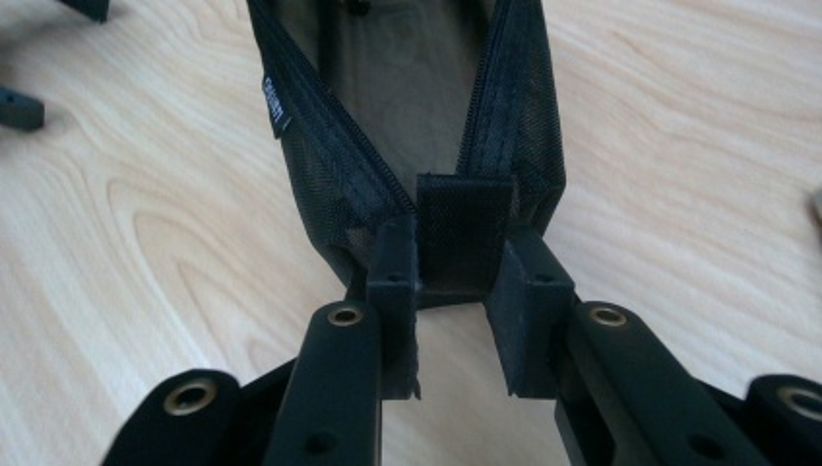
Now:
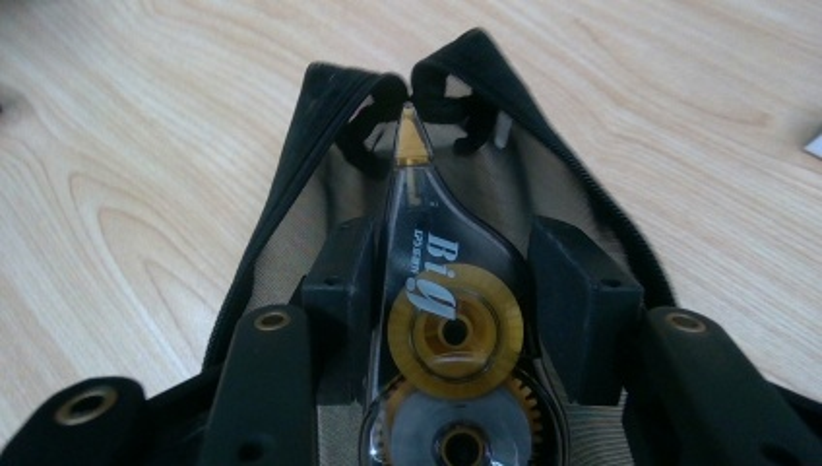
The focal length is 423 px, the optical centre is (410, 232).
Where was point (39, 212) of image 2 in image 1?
[74, 217]
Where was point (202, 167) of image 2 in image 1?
[242, 172]
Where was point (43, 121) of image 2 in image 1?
[87, 133]
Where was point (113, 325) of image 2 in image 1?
[140, 328]
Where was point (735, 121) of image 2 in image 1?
[796, 119]
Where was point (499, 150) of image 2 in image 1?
hidden
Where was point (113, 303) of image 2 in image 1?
[142, 306]
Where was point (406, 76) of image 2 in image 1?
hidden
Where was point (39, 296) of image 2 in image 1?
[66, 299]
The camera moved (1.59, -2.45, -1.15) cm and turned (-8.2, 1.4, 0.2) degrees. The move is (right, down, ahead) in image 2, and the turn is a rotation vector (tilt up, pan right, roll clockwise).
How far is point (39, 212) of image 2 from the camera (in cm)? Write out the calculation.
Match in image 1: (74, 217)
Lens distortion: small
With the camera's turn undone = (74, 217) rotated by (8.2, -1.4, -0.2) degrees = (51, 156)
Shift in y = 156 - 212 = -56 px
Pixels from centre = 156 - 232 = -76 px
Depth = (focal length * move down - pixels from centre * move ahead) / shift = (423 * (-2.45) - (-76) * (-1.15)) / (-56) = (-1036.35 - 87.4) / (-56) = -1123.75 / (-56) = 20.1 cm
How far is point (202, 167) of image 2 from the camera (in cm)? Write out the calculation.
Match in image 1: (242, 172)
Lens distortion: small
With the camera's turn undone = (242, 172) rotated by (8.2, -1.4, -0.2) degrees = (224, 108)
Shift in y = 108 - 167 = -59 px
Pixels from centre = 108 - 232 = -124 px
Depth = (focal length * move down - pixels from centre * move ahead) / shift = (423 * (-2.45) - (-124) * (-1.15)) / (-59) = (-1036.35 - 142.6) / (-59) = -1178.95 / (-59) = 20.0 cm
